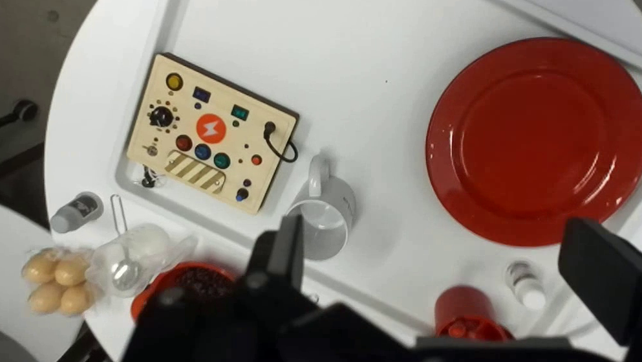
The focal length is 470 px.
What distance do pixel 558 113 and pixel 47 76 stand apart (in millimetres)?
1607

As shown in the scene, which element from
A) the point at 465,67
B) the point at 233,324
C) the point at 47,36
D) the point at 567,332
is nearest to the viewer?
the point at 233,324

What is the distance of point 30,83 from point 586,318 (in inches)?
68.69

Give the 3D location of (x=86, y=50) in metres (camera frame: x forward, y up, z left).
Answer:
(0.677, 0.183, 0.327)

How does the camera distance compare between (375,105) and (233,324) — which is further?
(375,105)

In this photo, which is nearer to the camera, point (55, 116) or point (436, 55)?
point (436, 55)

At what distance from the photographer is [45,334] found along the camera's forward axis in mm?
1331

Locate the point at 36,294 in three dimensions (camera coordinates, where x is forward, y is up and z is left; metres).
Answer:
(0.737, -0.172, 0.429)

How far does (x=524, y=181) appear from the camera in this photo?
1.983 feet

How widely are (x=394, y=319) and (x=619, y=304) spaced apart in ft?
1.949

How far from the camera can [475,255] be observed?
0.655 meters

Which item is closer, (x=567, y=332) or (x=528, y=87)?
(x=528, y=87)

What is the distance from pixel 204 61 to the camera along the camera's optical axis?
64.3cm

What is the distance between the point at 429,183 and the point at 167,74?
37.8 cm

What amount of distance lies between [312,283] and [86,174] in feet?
1.248

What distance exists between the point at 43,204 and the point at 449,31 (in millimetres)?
1706

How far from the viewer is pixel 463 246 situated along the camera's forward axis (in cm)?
65.5

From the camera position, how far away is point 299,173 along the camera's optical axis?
26.22 inches

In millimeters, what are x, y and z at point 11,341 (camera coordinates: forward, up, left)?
(1468, -482, 927)

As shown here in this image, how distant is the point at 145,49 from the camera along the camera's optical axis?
0.635 metres

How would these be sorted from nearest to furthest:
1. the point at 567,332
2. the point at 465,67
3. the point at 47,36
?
the point at 465,67
the point at 567,332
the point at 47,36

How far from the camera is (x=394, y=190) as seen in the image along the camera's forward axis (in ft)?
2.134

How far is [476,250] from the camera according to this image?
0.653m
